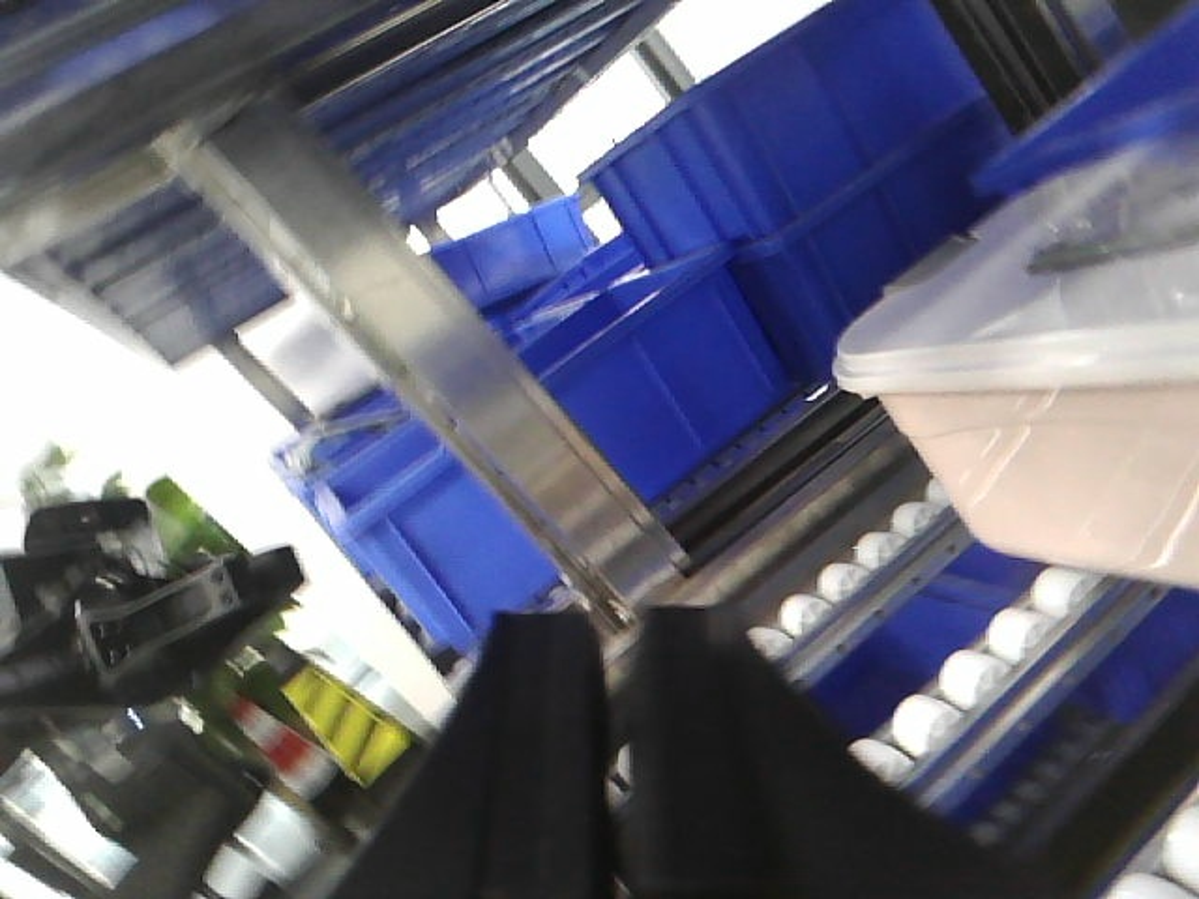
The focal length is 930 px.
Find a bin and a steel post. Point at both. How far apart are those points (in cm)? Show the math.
Bin: at (1068, 431), depth ~ 38.3 cm
Steel post: at (433, 358), depth ~ 59.3 cm
Offset in the image plane ~ 30.0 cm
Depth offset = 59.3 - 38.3 = 21.0 cm
Distance = sqrt(offset in the image plane**2 + depth offset**2) = sqrt(30.0**2 + 21.0**2) = 36.6 cm
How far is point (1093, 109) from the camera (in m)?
0.612
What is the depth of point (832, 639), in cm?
57.0
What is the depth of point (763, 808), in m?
0.075
